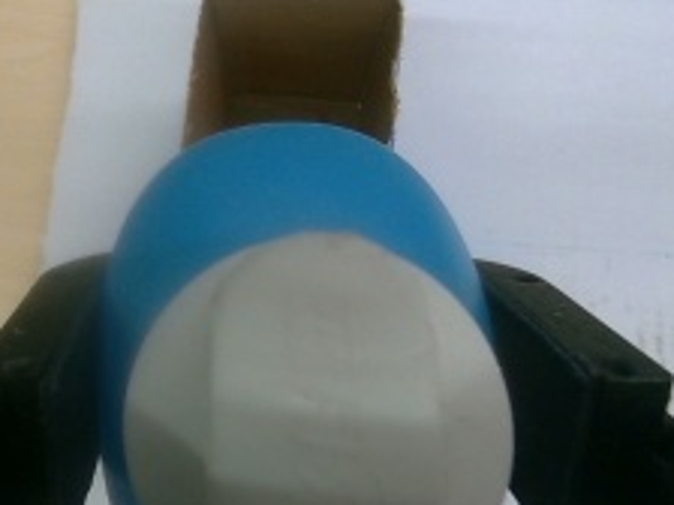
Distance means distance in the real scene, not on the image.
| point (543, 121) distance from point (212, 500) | 460 mm. |
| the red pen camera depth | Not found. |
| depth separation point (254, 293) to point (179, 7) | 412 mm. |
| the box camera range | 408 mm. |
